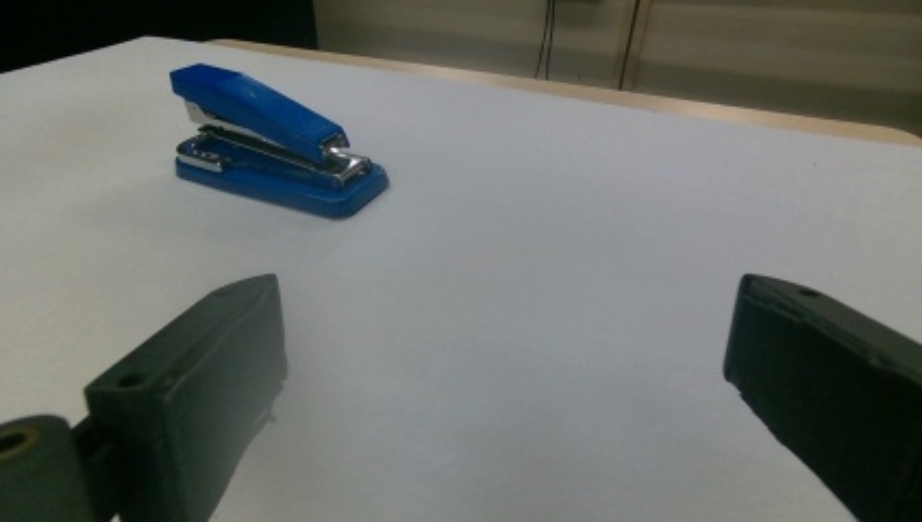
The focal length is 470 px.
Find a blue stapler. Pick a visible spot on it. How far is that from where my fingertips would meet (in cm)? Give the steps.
Where the fingertips would meet: at (497, 296), depth ≈ 11.2 cm
Blue stapler: at (266, 153), depth ≈ 26.6 cm
Ahead = object depth - fingertip depth = 26.6 - 11.2 = 15.4 cm
Right of the fingertips ≈ -11.8 cm
Down from the fingertips ≈ -6.9 cm
Distance = √(ahead² + right² + down²) = √(15.4² + (-11.8)² + (-6.9)²) = 20.6 cm
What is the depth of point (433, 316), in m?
0.20
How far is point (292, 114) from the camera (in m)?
0.26
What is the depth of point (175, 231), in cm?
24.5
